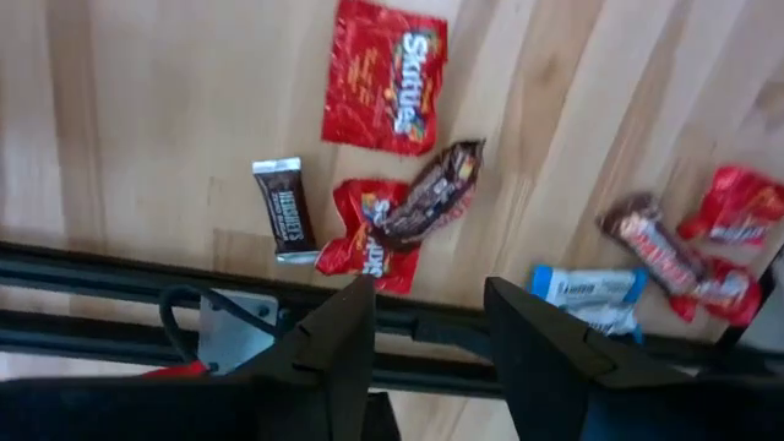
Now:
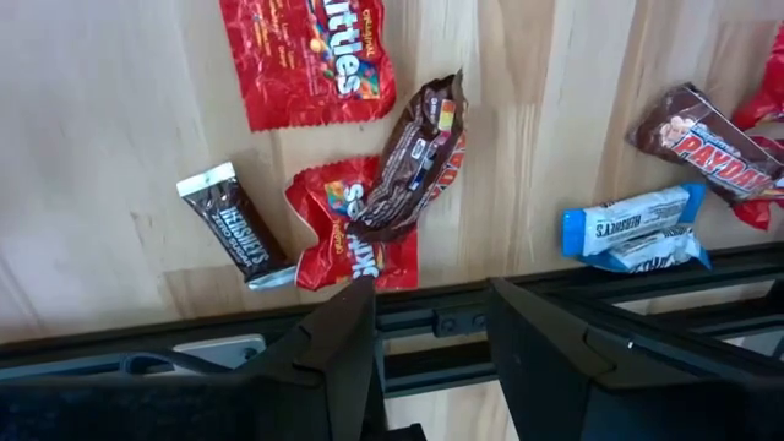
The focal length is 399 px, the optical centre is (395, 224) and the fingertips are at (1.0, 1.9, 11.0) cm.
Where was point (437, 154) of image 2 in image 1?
[453, 194]
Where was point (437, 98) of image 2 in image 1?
[463, 154]
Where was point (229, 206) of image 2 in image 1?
[287, 190]
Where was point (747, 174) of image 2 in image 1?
[678, 272]
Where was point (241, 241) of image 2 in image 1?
[287, 219]
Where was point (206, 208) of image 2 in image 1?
[269, 187]
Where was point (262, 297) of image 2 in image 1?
[284, 269]
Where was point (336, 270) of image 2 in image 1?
[350, 262]
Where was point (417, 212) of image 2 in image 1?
[426, 233]
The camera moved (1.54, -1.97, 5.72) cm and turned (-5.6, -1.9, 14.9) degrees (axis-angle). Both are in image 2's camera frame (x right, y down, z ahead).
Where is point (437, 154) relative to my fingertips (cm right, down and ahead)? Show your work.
Match in image 1: (453, 194)
Lens distortion: small
Without the rotation = (453, 194) rotated by (5.6, 1.9, -14.9) degrees = (452, 139)
Shift in x = 452 - 437 = 15 px
Pixels from centre = 452 - 395 = 57 px
Depth = (focal length · move right - pixels from centre · move ahead) / shift = (399 · 1.54 - 57 · 5.72) / 15 = (614.46 - 326.04) / 15 = 288.42 / 15 = 19.2 cm
Right of the camera = (x - centre x) · depth / focal length = (437 - 395) · 19.2 / 399 = 2.0 cm
Down from the camera = (y - centre y) · depth / focal length = (154 - 224) · 19.2 / 399 = -3.4 cm
From the fingertips = (right, down, depth) - fingertips = (2.0, -3.4, 19.2) - (1.0, 1.9, 11.0) = (1.0, -5.3, 8.2) cm
Between the fingers? no
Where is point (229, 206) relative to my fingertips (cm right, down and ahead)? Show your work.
Match in image 1: (287, 190)
Lens distortion: small
Without the rotation = (287, 190) rotated by (5.6, 1.9, -14.9) degrees = (290, 179)
Shift in x = 290 - 229 = 61 px
Pixels from centre = 290 - 395 = -105 px
Depth = (focal length · move right - pixels from centre · move ahead) / shift = (399 · 1.54 - (-105) · 5.72) / 61 = (614.46 - (-600.6)) / 61 = 1215.06 / 61 = 19.9 cm
Right of the camera = (x - centre x) · depth / focal length = (229 - 395) · 19.9 / 399 = -8.3 cm
Down from the camera = (y - centre y) · depth / focal length = (206 - 224) · 19.9 / 399 = -0.9 cm
From the fingertips = (right, down, depth) - fingertips = (-8.3, -0.9, 19.9) - (1.0, 1.9, 11.0) = (-9.3, -2.8, 8.9) cm
Between the fingers? no
